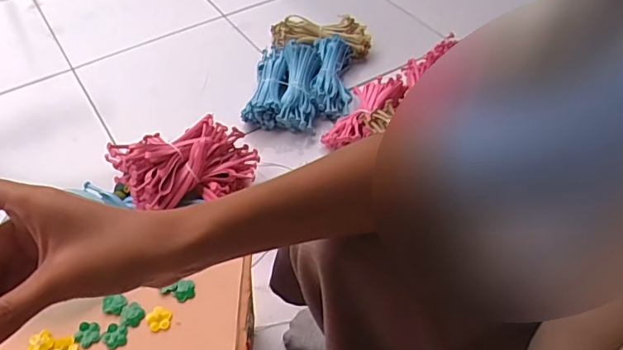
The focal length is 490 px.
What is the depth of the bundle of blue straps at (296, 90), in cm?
102.6
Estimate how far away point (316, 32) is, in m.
1.09
